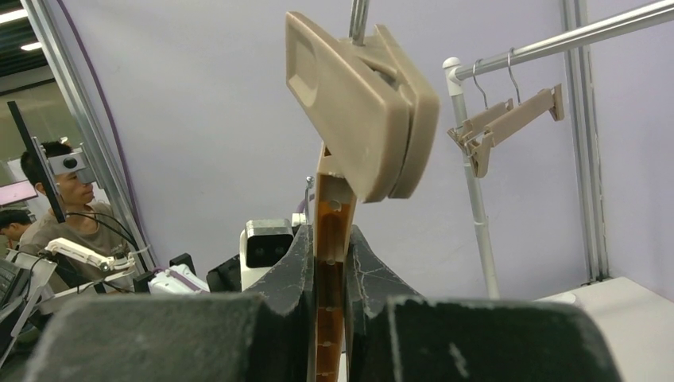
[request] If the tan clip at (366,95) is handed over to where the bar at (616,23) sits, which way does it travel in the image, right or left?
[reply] right
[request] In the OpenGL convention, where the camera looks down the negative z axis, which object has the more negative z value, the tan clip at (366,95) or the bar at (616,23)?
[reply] the bar
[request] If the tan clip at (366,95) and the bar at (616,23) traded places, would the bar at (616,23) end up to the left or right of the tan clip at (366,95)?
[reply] left
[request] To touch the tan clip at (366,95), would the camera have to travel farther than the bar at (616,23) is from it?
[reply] no
